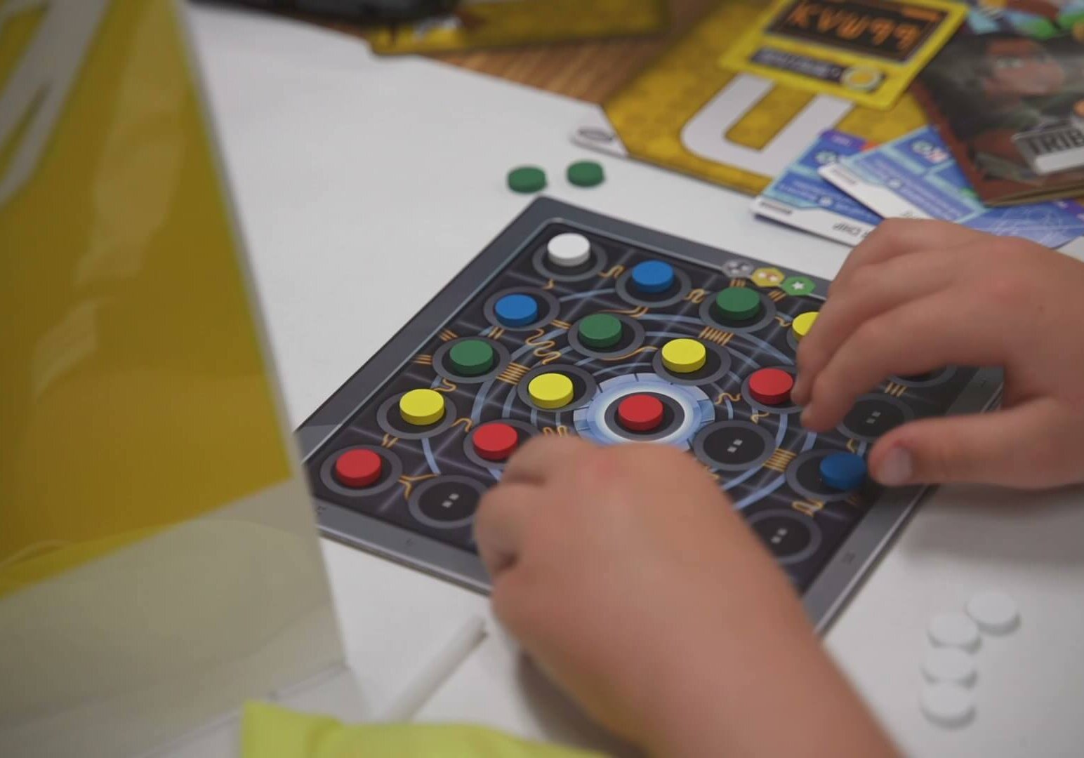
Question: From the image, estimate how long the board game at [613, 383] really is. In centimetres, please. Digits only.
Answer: 22.0

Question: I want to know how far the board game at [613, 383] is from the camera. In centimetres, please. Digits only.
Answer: 64.4

